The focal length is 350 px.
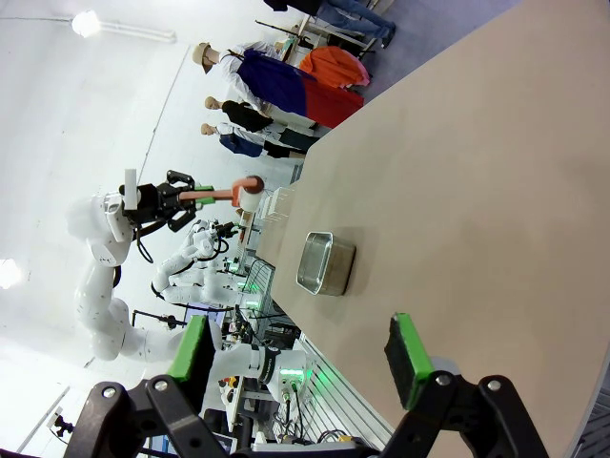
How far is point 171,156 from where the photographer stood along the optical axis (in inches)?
164.35

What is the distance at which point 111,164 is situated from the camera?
3.887 meters

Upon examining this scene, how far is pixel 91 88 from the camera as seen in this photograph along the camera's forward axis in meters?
3.650

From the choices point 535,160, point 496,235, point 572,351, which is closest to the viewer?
point 572,351

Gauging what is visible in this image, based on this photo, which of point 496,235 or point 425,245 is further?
point 425,245

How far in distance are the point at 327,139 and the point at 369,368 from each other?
782mm

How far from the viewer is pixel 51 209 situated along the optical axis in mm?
3658

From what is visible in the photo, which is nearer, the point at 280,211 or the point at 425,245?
the point at 425,245

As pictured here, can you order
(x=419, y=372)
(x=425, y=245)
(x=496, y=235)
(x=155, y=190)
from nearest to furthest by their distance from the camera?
(x=419, y=372)
(x=496, y=235)
(x=425, y=245)
(x=155, y=190)

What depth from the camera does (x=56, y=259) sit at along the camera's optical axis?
3.749 meters

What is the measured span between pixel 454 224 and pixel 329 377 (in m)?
0.691

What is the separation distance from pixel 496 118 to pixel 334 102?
2430 mm

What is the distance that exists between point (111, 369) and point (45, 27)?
4.946m

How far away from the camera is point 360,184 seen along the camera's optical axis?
0.735m

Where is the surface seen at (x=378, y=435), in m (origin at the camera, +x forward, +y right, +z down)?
(0.645, 0.155, 0.430)

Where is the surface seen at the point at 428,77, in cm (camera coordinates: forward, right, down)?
(55.5, 22.0, -28.5)

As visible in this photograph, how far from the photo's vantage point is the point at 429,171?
495 mm

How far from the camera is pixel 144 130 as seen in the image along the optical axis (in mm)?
3992

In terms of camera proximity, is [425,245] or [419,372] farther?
[425,245]

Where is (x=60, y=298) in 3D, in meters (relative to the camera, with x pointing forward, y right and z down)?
(3.828, -3.370, 0.863)

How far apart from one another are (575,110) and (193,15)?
15.217 ft

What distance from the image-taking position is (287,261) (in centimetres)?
116.0

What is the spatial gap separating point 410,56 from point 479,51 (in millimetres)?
2602
